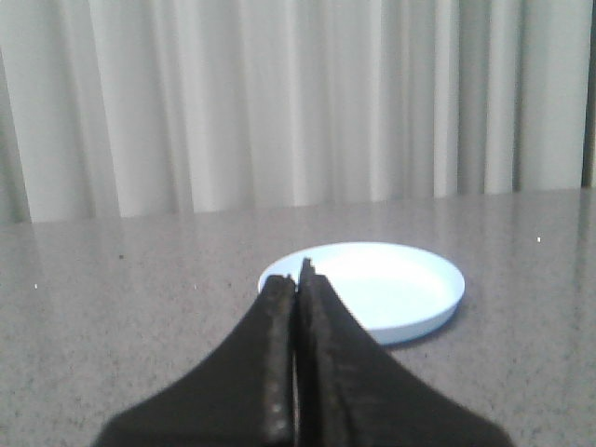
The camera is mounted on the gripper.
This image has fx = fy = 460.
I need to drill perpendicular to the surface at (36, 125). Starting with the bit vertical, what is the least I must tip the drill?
Roughly 88 degrees
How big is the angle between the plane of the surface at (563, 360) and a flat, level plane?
Roughly 0 degrees
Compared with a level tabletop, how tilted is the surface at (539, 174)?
Roughly 89 degrees
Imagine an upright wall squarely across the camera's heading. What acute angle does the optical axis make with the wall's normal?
Roughly 16 degrees
